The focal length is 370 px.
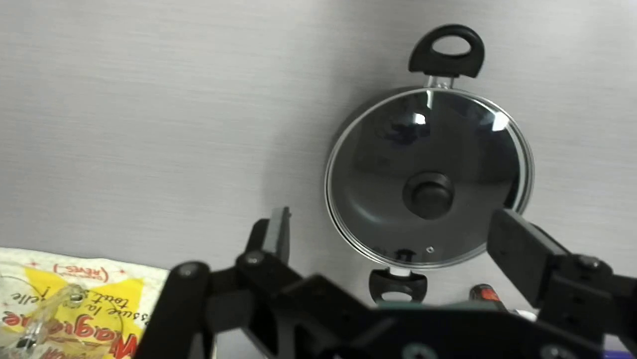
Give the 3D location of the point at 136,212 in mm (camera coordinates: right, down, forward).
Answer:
(-324, 56, 648)

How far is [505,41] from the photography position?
0.512 metres

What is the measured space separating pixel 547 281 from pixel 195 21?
0.553m

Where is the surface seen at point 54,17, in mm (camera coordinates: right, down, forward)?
(-395, -243, 546)

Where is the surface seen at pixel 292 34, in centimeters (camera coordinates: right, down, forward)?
(-3.9, -21.2, 53.1)

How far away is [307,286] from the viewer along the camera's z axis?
95 millimetres

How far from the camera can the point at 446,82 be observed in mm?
437

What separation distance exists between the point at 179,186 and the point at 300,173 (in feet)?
0.691

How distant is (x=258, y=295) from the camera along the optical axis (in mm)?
105

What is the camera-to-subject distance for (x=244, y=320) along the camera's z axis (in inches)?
4.52

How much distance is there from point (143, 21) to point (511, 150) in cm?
54.0

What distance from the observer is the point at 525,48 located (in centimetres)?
51.4

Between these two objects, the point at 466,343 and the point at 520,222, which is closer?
the point at 466,343

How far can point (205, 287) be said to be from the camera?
0.332ft

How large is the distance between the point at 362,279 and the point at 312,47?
0.405 meters

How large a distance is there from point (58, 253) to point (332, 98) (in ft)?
1.937

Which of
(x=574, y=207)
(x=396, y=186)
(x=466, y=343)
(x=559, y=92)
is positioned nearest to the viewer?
(x=466, y=343)

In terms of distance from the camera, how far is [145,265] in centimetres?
68.4

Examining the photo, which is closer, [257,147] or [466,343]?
[466,343]

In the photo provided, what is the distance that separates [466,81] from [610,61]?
0.195 m

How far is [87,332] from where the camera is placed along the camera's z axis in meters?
0.695

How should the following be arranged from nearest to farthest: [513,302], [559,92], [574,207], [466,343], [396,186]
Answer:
[466,343], [396,186], [559,92], [574,207], [513,302]
